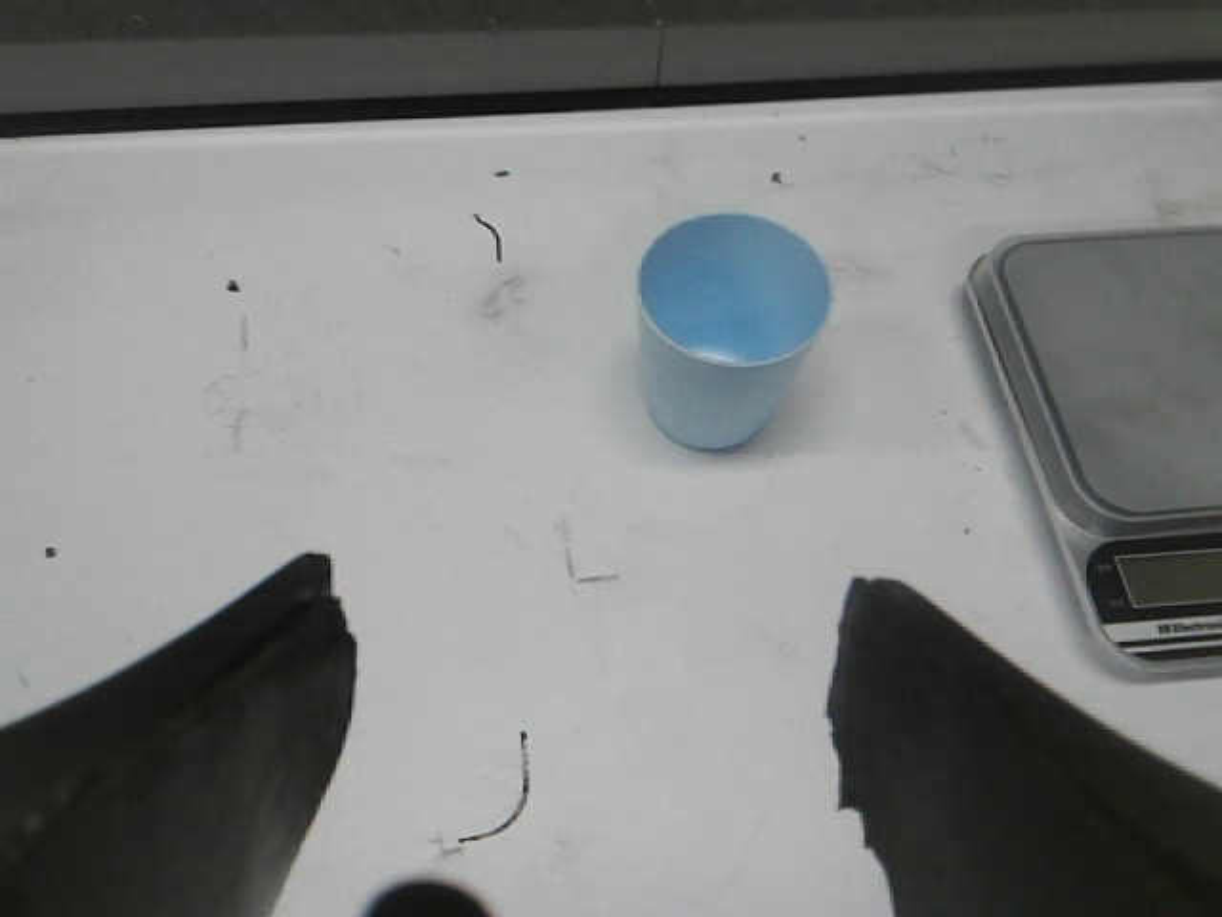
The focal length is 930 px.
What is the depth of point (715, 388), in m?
0.359
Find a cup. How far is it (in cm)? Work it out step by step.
Pixel: (736, 295)
Endpoints: (735, 214), (735, 446)
Span in pixels = 446 − 214 = 232 px
Physical span ≈ 9.8 cm
Depth = focal length × physical span / span in pixels = 930 × 9.8 / 232 = 39.3 cm
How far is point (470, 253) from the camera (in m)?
0.467
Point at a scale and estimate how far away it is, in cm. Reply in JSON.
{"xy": [1100, 323], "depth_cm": 40.7}
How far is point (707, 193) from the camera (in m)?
0.495
